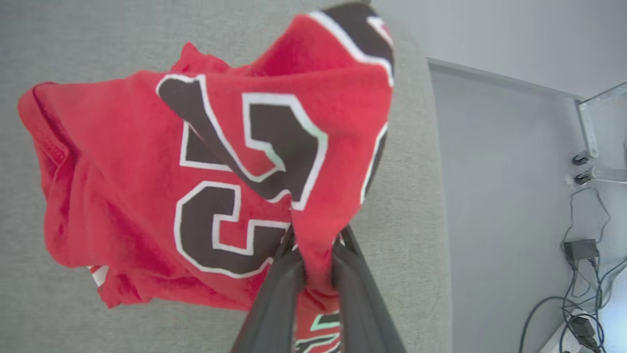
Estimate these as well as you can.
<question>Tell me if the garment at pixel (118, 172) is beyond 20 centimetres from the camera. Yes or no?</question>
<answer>No</answer>
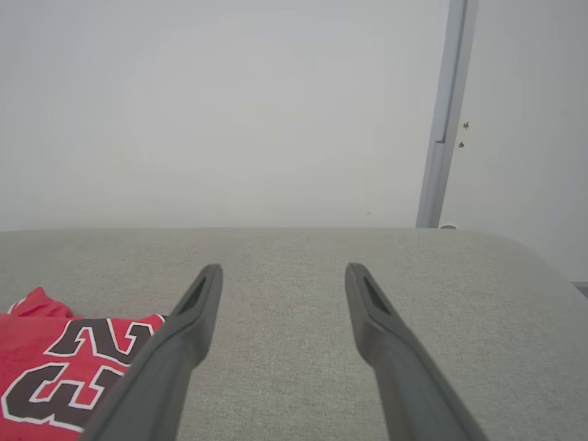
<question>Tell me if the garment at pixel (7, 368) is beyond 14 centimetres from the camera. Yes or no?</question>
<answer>Yes</answer>
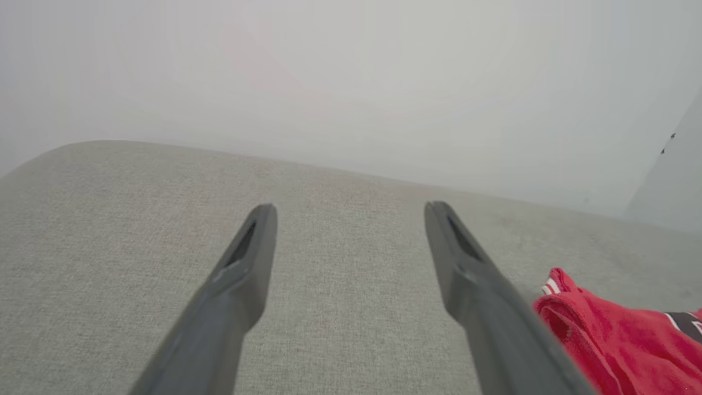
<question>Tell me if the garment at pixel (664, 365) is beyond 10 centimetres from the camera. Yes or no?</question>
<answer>Yes</answer>
